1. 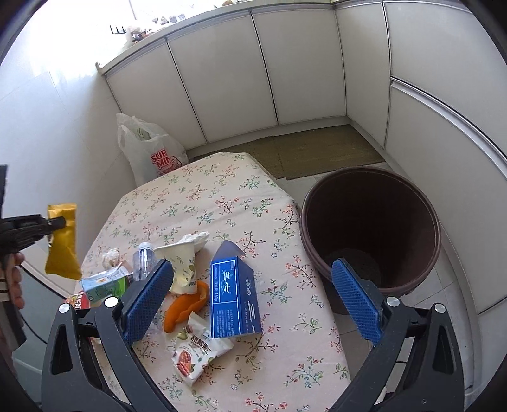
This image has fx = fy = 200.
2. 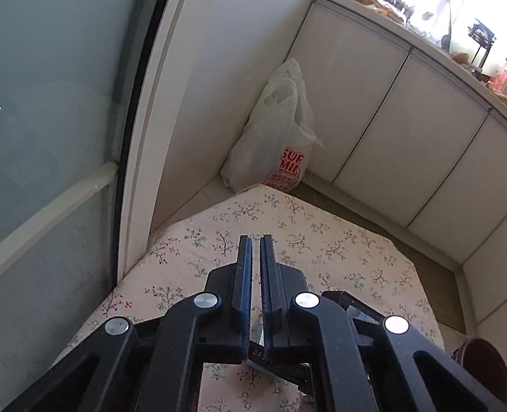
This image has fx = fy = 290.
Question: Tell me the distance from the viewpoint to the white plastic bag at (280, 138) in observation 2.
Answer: ~920 millimetres

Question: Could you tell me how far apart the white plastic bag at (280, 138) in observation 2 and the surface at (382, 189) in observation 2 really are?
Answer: ~510 millimetres

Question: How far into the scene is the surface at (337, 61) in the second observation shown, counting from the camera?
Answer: ~907 millimetres

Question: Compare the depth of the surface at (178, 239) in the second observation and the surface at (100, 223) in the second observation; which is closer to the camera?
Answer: the surface at (100, 223) in the second observation

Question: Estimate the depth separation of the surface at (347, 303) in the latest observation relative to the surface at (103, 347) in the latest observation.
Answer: ~190 millimetres

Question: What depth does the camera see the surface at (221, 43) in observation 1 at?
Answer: ~642 millimetres

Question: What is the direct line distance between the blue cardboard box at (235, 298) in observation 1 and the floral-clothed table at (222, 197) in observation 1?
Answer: ~257 millimetres

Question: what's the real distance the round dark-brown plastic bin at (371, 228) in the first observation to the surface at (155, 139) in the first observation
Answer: ~924 millimetres

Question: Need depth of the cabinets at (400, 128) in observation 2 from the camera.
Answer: ~949 millimetres

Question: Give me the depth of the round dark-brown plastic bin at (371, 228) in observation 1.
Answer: ~433 millimetres

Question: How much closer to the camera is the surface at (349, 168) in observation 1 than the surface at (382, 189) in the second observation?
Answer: 748 millimetres

